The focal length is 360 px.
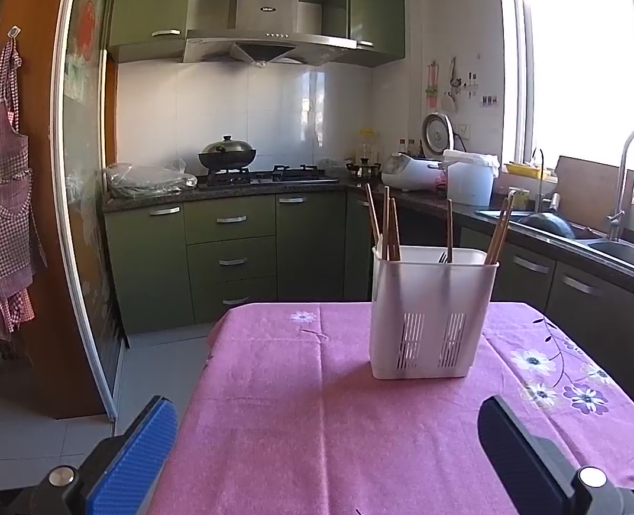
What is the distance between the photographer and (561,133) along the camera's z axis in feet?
4.504

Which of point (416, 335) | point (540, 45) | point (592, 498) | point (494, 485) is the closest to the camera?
point (592, 498)

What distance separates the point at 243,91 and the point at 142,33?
79.8 cm

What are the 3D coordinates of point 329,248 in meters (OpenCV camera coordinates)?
(0.068, -0.050, 2.043)

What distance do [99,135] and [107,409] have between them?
4.388 ft

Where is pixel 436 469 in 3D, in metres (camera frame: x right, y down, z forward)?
(0.114, 0.198, 0.289)

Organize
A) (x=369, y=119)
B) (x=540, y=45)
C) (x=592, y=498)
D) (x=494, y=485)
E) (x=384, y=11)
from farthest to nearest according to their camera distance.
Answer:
1. (x=369, y=119)
2. (x=384, y=11)
3. (x=540, y=45)
4. (x=494, y=485)
5. (x=592, y=498)

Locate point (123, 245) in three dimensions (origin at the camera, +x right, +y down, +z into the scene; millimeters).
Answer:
(-948, -82, 1609)

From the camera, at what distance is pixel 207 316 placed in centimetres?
189.7

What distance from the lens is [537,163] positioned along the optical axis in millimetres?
1553

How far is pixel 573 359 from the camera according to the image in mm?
453

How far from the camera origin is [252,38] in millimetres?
1649

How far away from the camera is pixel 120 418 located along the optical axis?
4.078 ft

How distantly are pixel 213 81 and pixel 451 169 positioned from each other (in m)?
1.544

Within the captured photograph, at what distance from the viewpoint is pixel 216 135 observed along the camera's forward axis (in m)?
2.144

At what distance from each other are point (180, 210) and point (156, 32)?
98.5cm

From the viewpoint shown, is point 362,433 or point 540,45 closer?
point 362,433

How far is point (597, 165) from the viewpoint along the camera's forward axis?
44.06 inches

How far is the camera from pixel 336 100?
238.5cm

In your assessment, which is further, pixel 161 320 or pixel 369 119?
pixel 369 119

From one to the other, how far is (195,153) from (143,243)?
2.464 ft

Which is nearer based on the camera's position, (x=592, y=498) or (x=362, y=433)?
(x=592, y=498)

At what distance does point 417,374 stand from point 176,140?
209.7 centimetres
